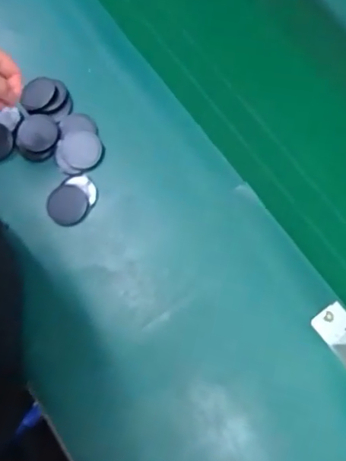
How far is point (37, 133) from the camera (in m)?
0.66
